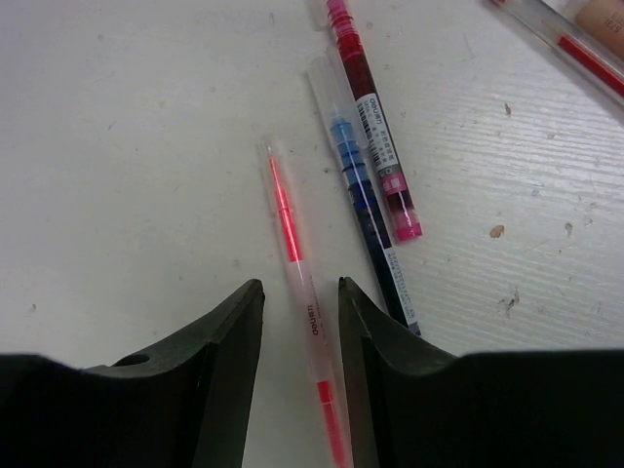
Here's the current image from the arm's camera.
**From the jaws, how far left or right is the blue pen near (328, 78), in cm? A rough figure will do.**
1 cm to the right

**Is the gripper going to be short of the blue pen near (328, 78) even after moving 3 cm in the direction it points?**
Yes

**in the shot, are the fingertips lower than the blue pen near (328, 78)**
Yes

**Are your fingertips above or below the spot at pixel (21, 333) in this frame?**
Above

